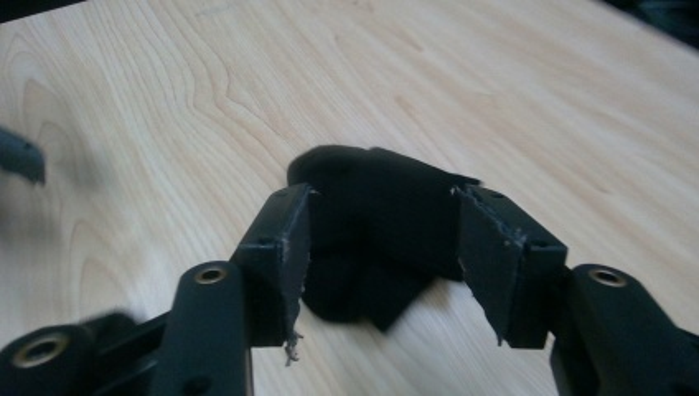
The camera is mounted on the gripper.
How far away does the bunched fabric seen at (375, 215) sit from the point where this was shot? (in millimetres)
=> Approximately 187 millimetres.
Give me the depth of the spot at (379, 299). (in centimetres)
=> Approximately 17.1 centimetres.
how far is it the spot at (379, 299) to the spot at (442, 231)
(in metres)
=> Approximately 0.047 metres.
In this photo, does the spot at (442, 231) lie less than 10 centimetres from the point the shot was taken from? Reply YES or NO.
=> NO.
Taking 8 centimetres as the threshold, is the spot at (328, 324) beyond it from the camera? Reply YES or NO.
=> YES.
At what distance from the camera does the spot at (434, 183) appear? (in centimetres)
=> Approximately 19.7 centimetres.
